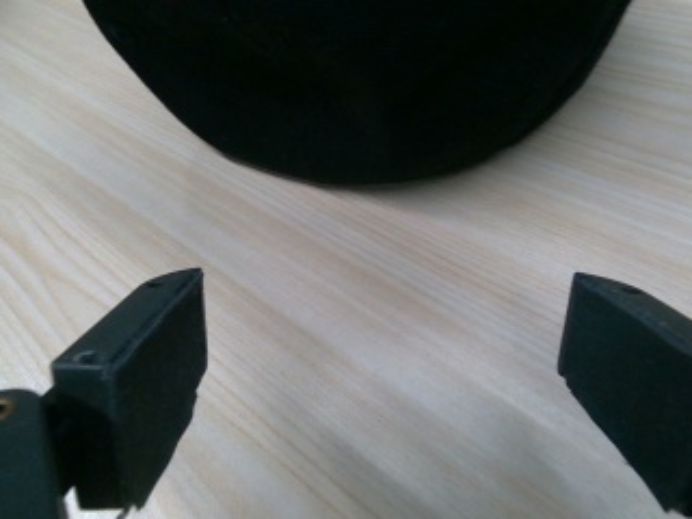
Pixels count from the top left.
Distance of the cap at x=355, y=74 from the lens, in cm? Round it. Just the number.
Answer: 13
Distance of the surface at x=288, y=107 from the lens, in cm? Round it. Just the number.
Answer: 16
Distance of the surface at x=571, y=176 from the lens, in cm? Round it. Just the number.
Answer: 16
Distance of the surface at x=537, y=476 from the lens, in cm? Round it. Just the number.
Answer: 11
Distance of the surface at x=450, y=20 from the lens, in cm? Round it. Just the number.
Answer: 12
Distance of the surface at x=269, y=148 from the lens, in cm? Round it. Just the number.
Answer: 17
